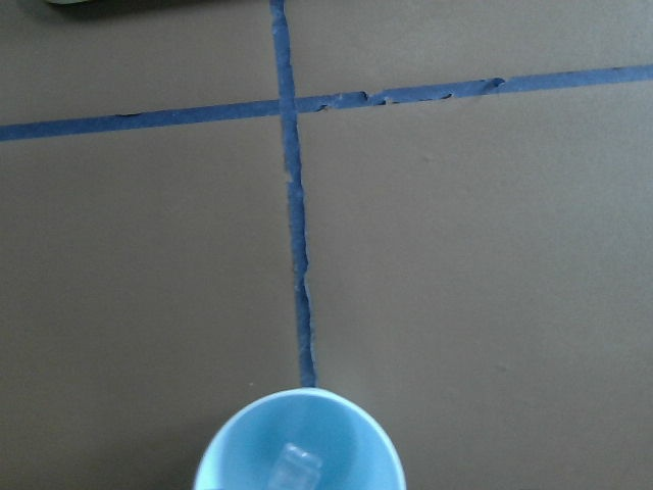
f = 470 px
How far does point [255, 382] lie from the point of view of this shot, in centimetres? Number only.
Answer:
26.0
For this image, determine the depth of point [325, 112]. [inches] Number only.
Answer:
11.2
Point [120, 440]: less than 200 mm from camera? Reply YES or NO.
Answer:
NO.
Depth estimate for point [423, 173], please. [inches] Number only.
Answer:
11.0
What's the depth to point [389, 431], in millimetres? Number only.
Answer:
255
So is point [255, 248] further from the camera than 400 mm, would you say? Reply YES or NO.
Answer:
NO.
